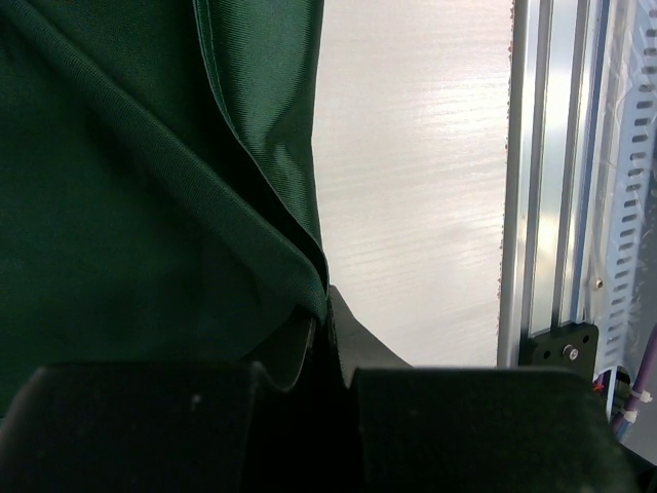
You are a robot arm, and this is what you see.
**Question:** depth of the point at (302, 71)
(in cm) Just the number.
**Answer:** 17.1

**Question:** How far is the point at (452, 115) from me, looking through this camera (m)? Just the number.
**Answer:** 0.212

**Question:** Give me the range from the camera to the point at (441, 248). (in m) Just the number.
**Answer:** 0.230

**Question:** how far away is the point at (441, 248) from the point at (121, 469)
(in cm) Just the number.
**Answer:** 21.7

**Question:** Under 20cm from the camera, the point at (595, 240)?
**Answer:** no

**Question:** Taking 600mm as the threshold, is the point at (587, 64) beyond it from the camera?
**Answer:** no

